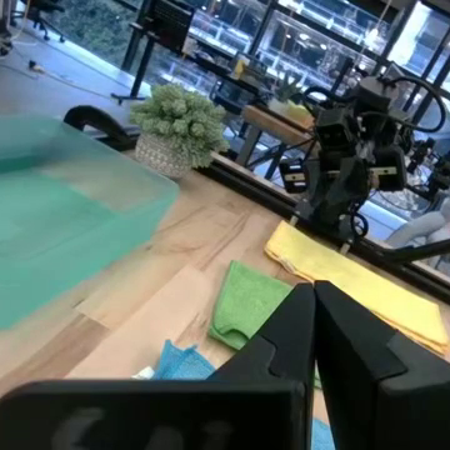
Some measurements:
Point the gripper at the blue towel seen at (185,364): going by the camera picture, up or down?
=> down
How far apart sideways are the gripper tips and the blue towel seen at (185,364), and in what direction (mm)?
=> left 74
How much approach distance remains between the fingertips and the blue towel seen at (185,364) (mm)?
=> 144
